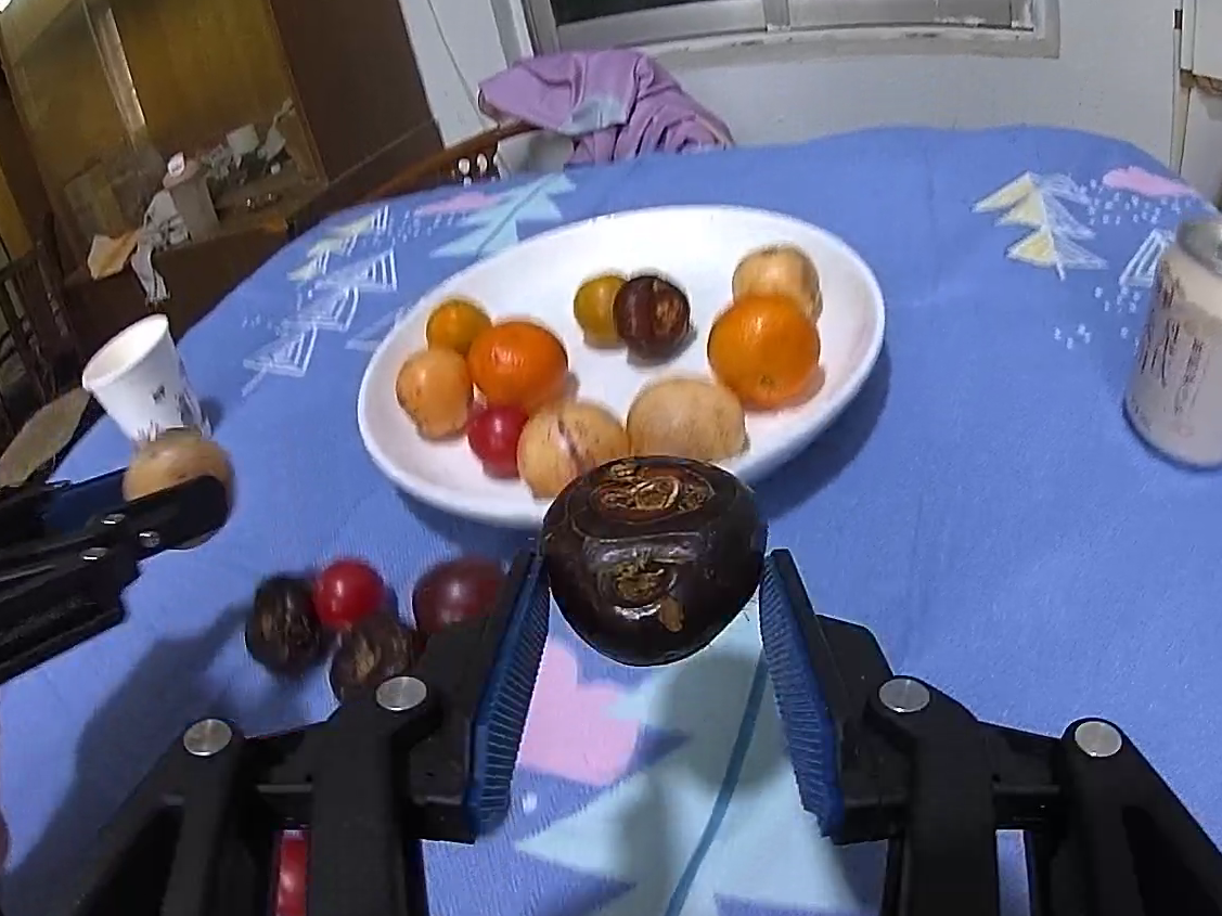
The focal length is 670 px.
Does the dark brown fruit @ x=652, y=555 have a width smaller than 0.7 inches?
no
If the dark brown fruit @ x=652, y=555 stays put, does the white plate @ x=853, y=279 need a nudge closer to the camera or farther from the camera to meet it?
closer
To get to the white plate @ x=853, y=279 in this view, which way must the dark brown fruit @ x=652, y=555 slide, left or right?
right
On screen, must the dark brown fruit @ x=652, y=555 move down or up to reach the white plate @ x=853, y=279?
up
